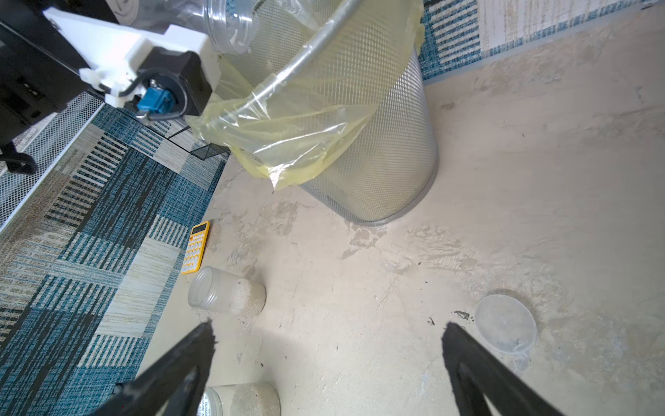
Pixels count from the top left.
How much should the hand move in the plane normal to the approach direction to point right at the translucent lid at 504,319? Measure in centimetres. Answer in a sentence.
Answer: To center the translucent lid at 504,319 on the tool axis, the gripper moves 19.3 cm right and 13.2 cm down.
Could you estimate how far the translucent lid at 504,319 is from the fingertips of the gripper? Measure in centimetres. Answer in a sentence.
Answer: The gap between the jaw tips and the translucent lid at 504,319 is about 26.2 cm.
